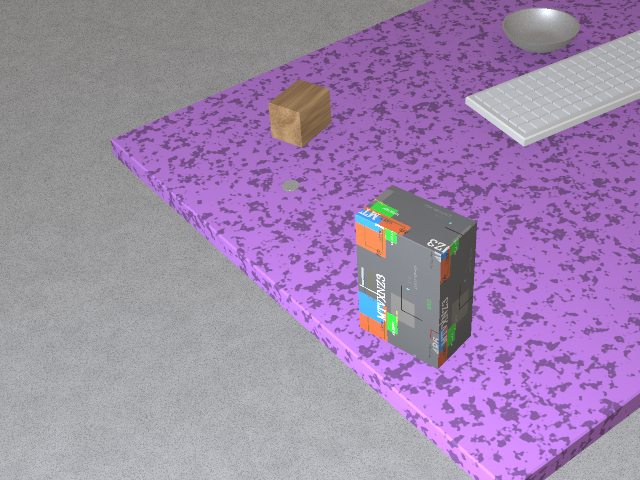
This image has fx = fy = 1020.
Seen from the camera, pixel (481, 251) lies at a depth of 1.2 meters.
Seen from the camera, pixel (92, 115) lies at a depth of 3.2 meters.
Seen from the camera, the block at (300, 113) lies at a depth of 1.4 meters.
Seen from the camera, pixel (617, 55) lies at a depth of 1.5 meters.
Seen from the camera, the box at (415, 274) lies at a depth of 1.0 meters.
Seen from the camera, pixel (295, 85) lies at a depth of 1.4 meters.
